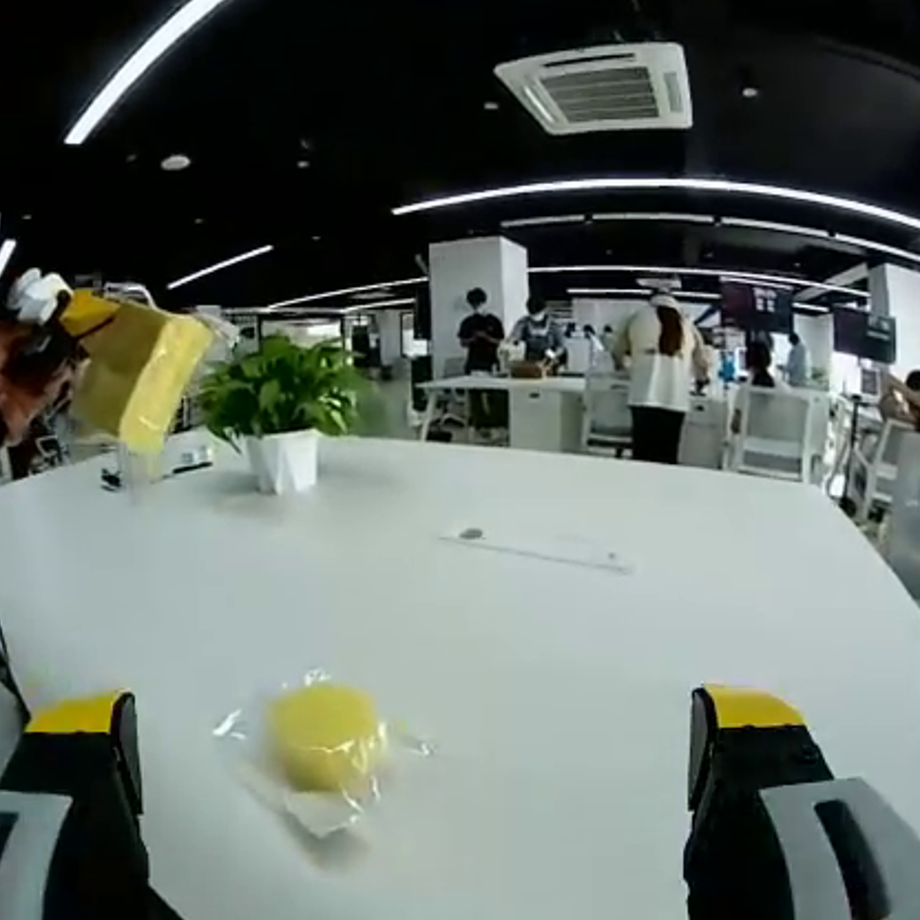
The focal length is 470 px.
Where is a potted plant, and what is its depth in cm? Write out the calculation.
Position in the image: (286, 392)
Edge pixels: (244, 444), (345, 354)
Span in pixels = sqrt((345 - 244)^2 + (444 - 354)^2) = 135 px
Actual span: about 27.3 cm
Distance from the camera = focal length * actual span / span in pixels = 470 * 27.3 / 135 = 95.0 cm
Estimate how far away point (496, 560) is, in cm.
60.7
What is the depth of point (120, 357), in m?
0.235
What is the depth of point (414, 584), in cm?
55.8
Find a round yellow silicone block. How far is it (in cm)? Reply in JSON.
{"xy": [326, 728], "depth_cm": 28.1}
